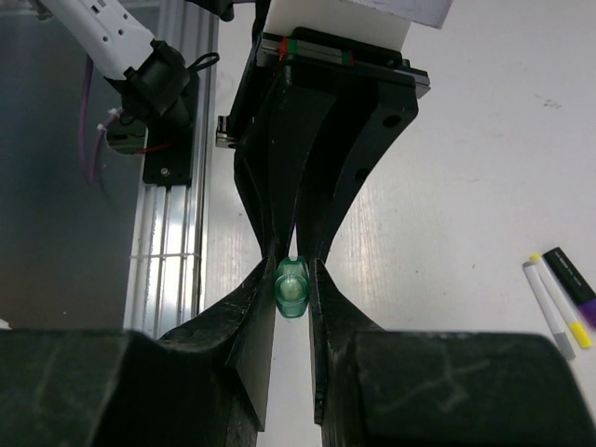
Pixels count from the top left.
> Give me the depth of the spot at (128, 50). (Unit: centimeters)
It's 39.8 cm away.
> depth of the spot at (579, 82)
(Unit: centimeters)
Maybe 56.3 cm.
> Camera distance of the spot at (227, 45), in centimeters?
61.7 cm, roughly.
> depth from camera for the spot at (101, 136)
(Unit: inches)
The spot at (101, 136) sits about 21.9 in away.
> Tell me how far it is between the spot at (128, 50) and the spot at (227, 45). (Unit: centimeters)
Around 25.5 cm, point to point.
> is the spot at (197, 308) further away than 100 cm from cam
no
